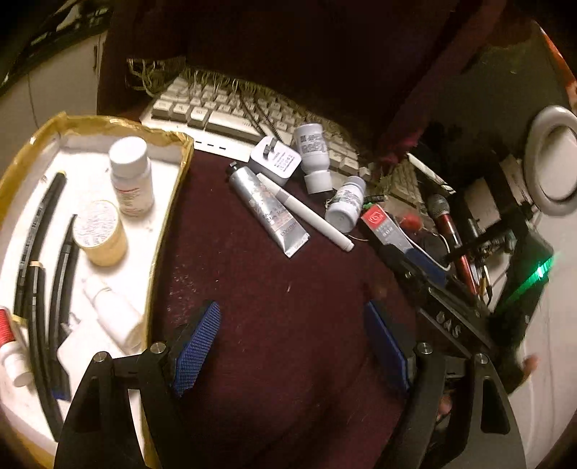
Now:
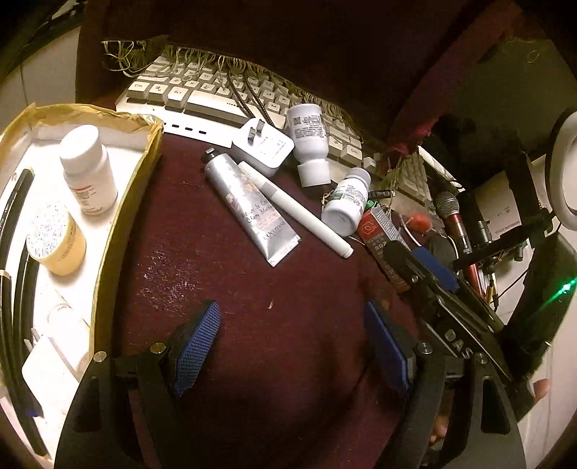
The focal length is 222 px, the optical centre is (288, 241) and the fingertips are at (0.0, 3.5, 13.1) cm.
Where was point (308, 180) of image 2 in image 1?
[313, 188]
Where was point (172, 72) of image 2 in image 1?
[191, 92]
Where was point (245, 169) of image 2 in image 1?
[262, 179]
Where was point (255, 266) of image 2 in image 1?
[274, 257]
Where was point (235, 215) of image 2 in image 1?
[257, 216]
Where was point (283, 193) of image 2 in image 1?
[294, 198]
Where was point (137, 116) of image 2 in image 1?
[170, 133]
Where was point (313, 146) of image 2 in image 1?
[317, 159]
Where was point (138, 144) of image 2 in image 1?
[170, 156]
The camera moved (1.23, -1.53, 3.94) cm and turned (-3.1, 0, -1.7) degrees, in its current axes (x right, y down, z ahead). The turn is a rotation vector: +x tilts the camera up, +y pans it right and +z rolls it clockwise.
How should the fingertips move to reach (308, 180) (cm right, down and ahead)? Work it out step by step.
Match in image 1: (313, 188)
Lens distortion: small
With the camera's turn undone = (313, 188) rotated by (3.1, 0, 1.7) degrees = (315, 176)
Shift in x = 315 - 308 = 7 px, too small to triangulate
Depth by eye ≈ 20.1 cm
Right of the camera ≈ 1.8 cm
Down from the camera ≈ -5.7 cm
Offset = (right, down, depth) - fingertips = (1.8, -5.7, 20.1) - (0.0, 3.5, 13.1) = (1.8, -9.2, 7.0) cm
Between the fingers? no
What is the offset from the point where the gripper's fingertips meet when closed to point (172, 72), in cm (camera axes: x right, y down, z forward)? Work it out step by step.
Match in image 1: (191, 92)
Lens distortion: too large to triangulate
Depth by eye ≈ 16.9 cm
Right of the camera ≈ -13.2 cm
Down from the camera ≈ -19.1 cm
Offset = (right, down, depth) - fingertips = (-13.2, -19.1, 16.9) - (0.0, 3.5, 13.1) = (-13.2, -22.6, 3.8) cm
Between the fingers? no
